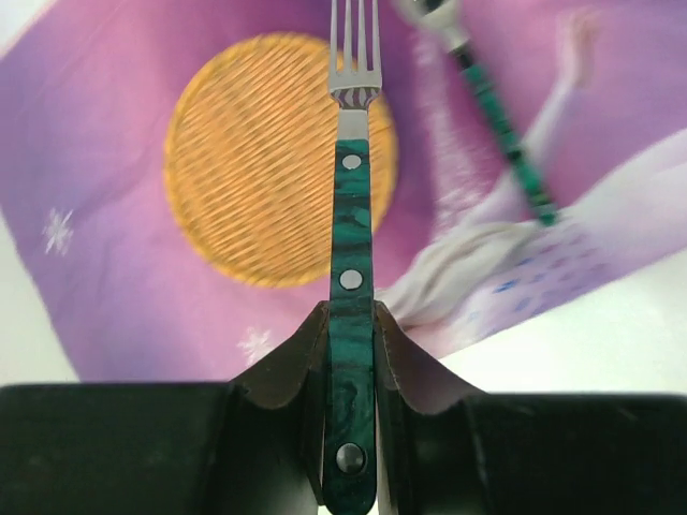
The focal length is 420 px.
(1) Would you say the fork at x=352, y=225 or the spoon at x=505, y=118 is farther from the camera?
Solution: spoon
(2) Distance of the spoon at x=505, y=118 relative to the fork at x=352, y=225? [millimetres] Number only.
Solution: 195
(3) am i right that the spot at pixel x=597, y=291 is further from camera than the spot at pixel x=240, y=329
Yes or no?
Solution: No
